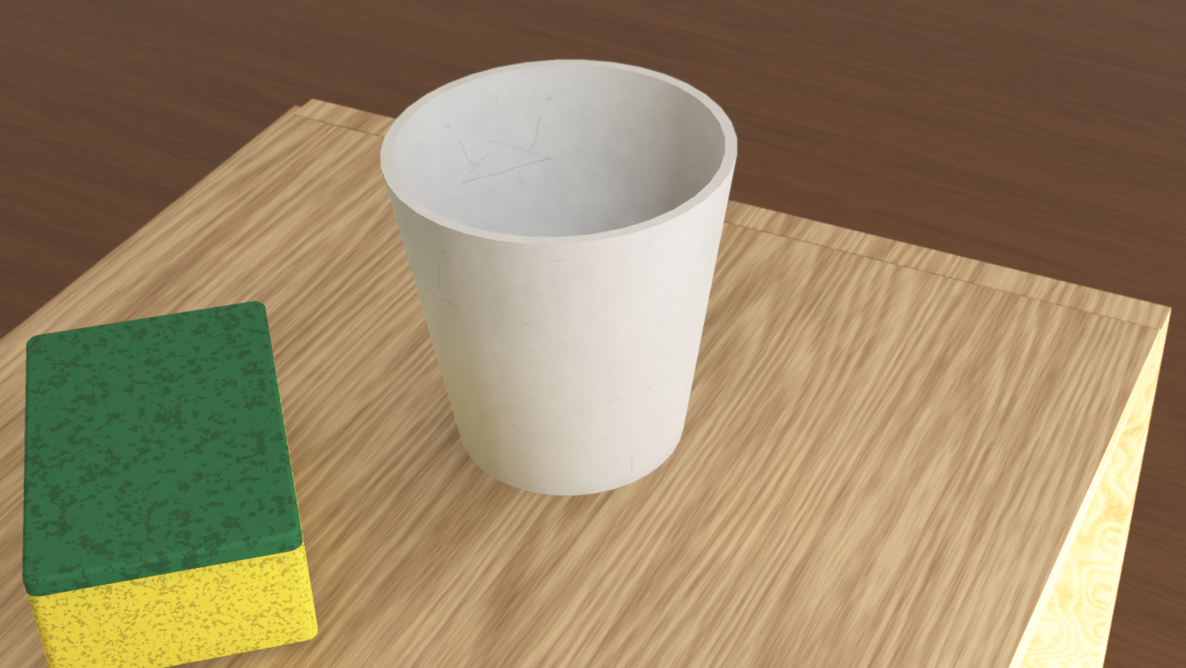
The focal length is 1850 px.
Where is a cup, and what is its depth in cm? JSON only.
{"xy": [571, 313], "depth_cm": 45.0}
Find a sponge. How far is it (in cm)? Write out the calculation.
Position in the image: (161, 493)
Endpoints: (23, 513), (291, 470)
Span in pixels = sqrt((291 - 23)^2 + (513 - 470)^2) = 271 px
True span ≈ 6.4 cm
Depth = focal length * true span / span in pixels = 1850 * 6.4 / 271 = 43.7 cm
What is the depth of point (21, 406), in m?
0.537
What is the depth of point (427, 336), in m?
0.558
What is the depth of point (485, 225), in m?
0.517
